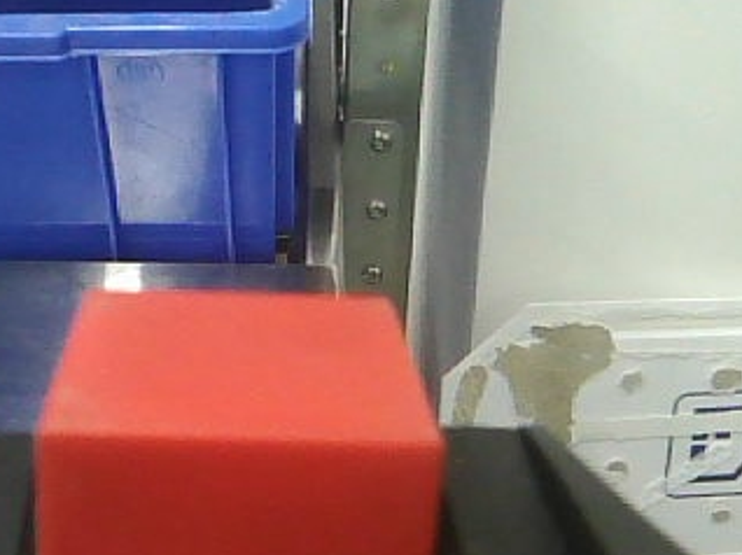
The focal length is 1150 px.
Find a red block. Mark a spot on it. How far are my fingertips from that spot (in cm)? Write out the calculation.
Where the fingertips would meet: pixel (233, 481), depth ≈ 12.0 cm
Red block: pixel (243, 451), depth ≈ 8.7 cm
Ahead = object depth − fingertip depth = 8.7 − 12.0 = -3.3 cm
Right of the fingertips ≈ 0.1 cm
Down from the fingertips ≈ -1.1 cm
Distance = √(ahead² + right² + down²) = √((-3.3)² + 0.1² + (-1.1)²) = 3.5 cm
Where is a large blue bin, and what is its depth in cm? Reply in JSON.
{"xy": [99, 113], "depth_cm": 57.5}
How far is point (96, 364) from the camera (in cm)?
9.5
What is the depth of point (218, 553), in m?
0.091
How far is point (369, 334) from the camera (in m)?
0.104
